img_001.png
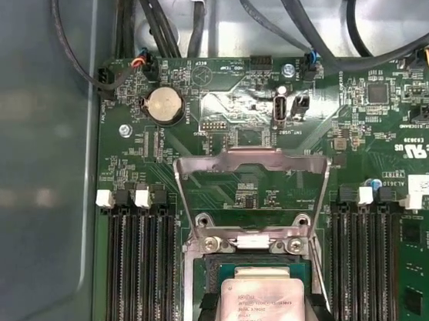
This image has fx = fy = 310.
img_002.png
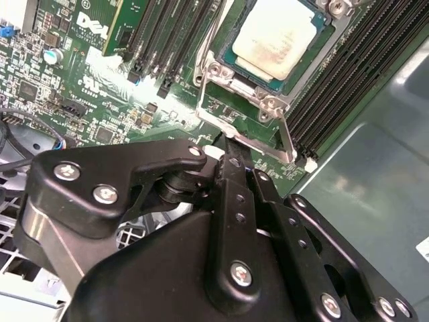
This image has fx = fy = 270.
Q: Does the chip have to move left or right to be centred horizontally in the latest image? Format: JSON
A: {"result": "right"}
